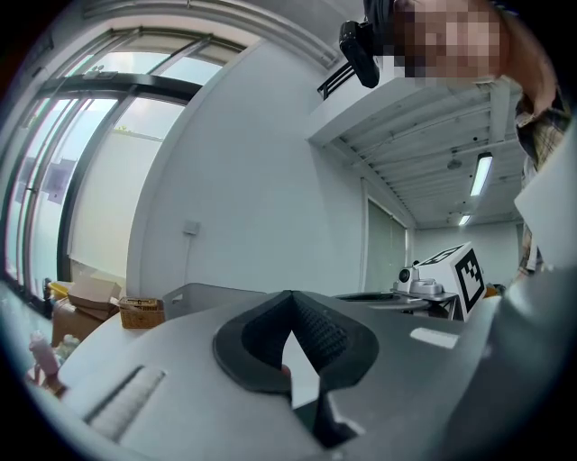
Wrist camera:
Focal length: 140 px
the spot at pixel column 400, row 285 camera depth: 16.0 centimeters
